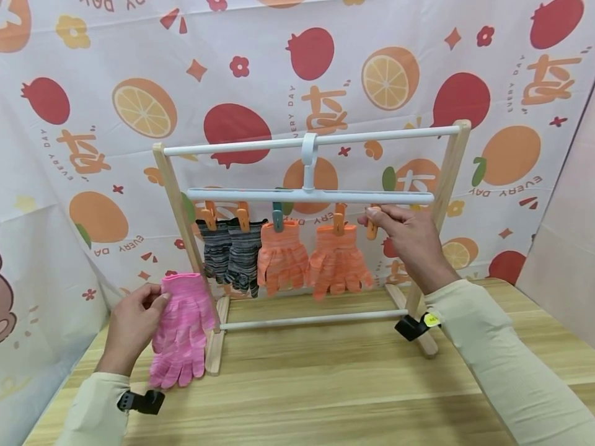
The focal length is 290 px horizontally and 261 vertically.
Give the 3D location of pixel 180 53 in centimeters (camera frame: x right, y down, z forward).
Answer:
(-17.4, -28.0, 42.3)

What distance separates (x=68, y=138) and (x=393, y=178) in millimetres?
606

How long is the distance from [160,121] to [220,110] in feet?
0.344

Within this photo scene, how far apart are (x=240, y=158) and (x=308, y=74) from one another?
7.46 inches

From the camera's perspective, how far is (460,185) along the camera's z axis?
66.5cm

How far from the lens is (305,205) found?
59.6 cm

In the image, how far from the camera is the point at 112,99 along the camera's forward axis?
1.485ft

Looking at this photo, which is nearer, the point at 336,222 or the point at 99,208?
the point at 336,222

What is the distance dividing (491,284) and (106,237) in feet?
2.999

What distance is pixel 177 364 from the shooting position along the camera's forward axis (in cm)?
55.2

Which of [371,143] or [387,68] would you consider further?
[371,143]

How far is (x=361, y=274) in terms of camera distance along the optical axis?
0.540m

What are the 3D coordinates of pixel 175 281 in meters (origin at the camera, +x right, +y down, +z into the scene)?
(-0.199, 0.106, 0.464)

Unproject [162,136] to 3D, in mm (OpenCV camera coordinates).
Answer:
(-234, -167, 490)

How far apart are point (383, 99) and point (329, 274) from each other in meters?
0.352

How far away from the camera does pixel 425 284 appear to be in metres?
0.380

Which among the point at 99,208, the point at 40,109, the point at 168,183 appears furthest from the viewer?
the point at 99,208

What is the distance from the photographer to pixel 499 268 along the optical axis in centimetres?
78.1

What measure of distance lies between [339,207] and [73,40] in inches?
18.98

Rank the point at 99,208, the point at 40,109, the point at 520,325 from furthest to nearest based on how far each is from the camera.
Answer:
the point at 520,325 > the point at 99,208 > the point at 40,109

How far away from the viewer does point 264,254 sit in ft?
1.648

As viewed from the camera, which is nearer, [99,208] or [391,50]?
[391,50]

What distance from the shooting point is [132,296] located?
41.0 centimetres
